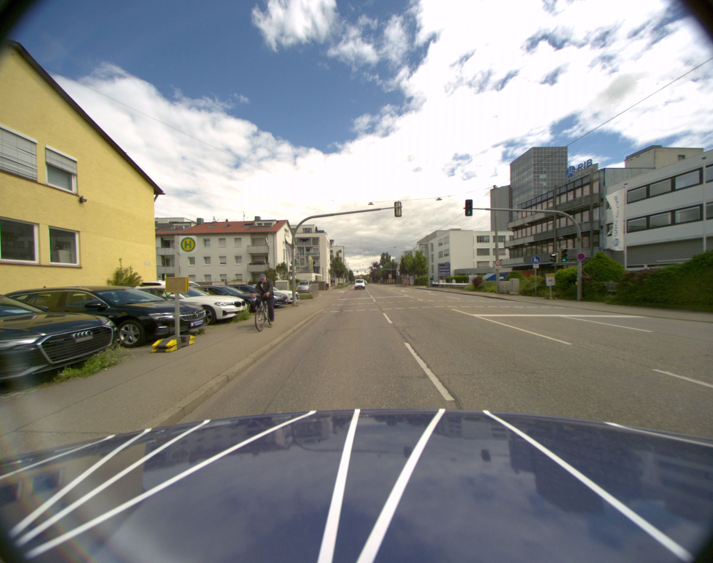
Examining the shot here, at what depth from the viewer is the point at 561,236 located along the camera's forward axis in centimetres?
3812

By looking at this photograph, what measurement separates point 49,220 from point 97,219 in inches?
82.7

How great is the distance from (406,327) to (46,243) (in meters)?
15.1

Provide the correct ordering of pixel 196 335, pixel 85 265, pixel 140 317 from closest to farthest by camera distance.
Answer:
1. pixel 140 317
2. pixel 196 335
3. pixel 85 265

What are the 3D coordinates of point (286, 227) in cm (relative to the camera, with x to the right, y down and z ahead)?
(-1211, -963, 4256)

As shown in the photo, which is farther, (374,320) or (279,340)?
(374,320)

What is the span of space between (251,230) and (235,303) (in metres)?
31.7

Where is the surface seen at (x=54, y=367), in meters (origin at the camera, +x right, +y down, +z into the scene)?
(-4.47, 1.22, 3.69)

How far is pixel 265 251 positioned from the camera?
120 feet

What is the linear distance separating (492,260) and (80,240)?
8001cm

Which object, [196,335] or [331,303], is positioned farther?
[331,303]

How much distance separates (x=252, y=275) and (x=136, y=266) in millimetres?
22847

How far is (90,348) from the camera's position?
4.17 m

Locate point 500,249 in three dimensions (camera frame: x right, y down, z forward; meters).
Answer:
(41.26, -10.08, 72.64)

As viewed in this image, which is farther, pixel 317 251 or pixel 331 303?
pixel 317 251

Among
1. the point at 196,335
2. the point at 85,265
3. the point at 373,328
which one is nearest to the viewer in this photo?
the point at 196,335

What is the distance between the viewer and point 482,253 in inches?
3081

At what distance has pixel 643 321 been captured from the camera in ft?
32.0

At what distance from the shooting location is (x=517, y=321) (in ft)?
31.7

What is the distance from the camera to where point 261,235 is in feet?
123

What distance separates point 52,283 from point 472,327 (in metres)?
17.0

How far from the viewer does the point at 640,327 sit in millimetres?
8430

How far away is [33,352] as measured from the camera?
3512mm
